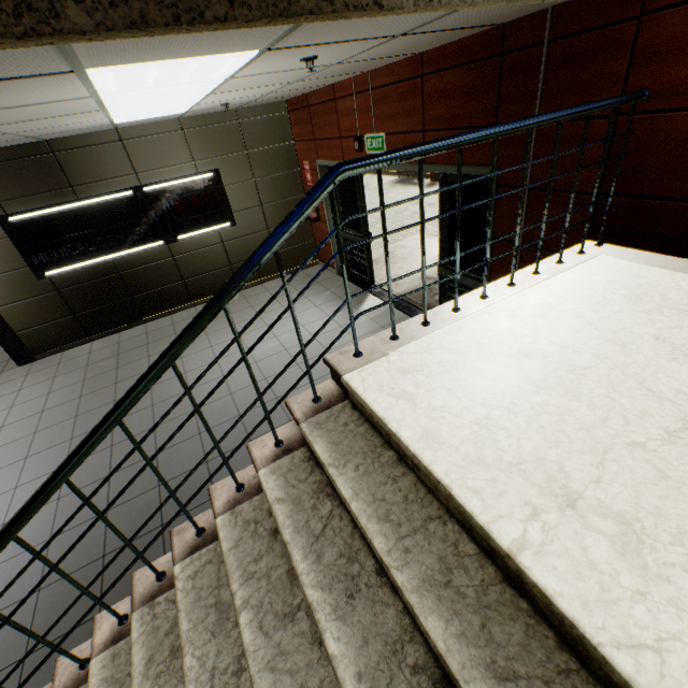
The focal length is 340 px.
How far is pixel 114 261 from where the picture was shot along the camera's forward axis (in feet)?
20.9

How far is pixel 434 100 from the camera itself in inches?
141

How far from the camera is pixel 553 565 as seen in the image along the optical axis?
0.98m

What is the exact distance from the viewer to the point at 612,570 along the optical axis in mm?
948

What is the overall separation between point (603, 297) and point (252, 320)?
205 centimetres

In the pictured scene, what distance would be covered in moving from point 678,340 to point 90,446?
8.93 feet

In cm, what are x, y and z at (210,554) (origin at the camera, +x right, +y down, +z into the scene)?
(-73, 114, 187)

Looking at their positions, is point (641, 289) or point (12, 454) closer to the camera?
point (641, 289)

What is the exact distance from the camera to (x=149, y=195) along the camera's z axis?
616 cm

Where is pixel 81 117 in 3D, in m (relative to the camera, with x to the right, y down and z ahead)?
(-2.68, -2.31, 3.51)

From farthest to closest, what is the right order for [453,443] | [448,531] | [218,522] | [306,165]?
1. [306,165]
2. [218,522]
3. [453,443]
4. [448,531]

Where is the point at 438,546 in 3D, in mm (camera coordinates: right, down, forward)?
(336, 725, 1230)

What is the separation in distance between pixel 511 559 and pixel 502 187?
10.7ft

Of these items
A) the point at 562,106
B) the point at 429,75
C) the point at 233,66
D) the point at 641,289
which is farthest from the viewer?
the point at 429,75

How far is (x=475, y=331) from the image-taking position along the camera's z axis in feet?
6.51

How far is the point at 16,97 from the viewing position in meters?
2.06

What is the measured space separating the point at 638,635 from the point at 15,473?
5705 millimetres

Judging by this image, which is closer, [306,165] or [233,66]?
[233,66]

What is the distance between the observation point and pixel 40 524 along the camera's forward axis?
3.45m

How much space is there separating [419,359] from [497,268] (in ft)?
7.86

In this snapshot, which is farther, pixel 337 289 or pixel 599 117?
pixel 337 289

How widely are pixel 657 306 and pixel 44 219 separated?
7830 millimetres

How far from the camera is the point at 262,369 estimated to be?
507 centimetres
